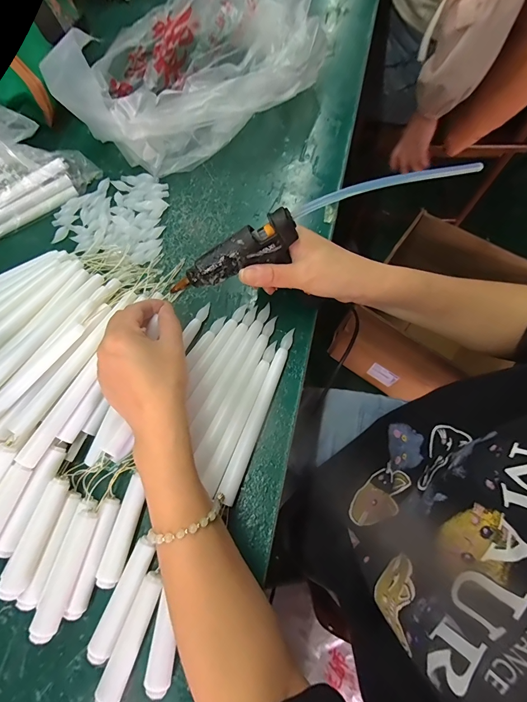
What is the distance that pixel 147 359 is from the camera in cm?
24.3

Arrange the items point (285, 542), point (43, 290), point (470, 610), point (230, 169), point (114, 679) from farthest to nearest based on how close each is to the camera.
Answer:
point (285, 542) > point (230, 169) > point (43, 290) > point (114, 679) > point (470, 610)

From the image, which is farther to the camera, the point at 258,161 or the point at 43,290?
the point at 258,161

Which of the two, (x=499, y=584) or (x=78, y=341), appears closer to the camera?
(x=499, y=584)

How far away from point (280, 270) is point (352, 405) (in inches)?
12.89

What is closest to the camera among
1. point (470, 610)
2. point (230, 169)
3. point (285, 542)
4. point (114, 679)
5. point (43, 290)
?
point (470, 610)

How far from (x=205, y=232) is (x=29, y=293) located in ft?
0.637

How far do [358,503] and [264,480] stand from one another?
0.625 feet

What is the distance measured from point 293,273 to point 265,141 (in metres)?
0.255

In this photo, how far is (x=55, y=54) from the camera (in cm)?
32.3

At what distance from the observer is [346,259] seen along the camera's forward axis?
0.293 m

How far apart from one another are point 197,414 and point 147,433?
0.072 meters

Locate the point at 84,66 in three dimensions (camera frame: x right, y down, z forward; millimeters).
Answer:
(-182, -288, 325)

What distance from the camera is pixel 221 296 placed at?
0.360m

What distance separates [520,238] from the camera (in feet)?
4.921

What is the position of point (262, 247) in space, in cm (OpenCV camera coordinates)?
(-0.2, -8.5, 27.1)

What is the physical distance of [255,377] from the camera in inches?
12.76

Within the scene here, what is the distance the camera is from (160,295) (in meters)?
0.352

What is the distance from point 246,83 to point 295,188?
119 mm

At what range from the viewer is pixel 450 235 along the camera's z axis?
0.858 m

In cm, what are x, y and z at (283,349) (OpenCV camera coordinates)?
(1.9, -0.2, 33.0)

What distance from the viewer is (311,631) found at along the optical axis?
0.805 metres

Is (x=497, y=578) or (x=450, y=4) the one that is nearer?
(x=497, y=578)
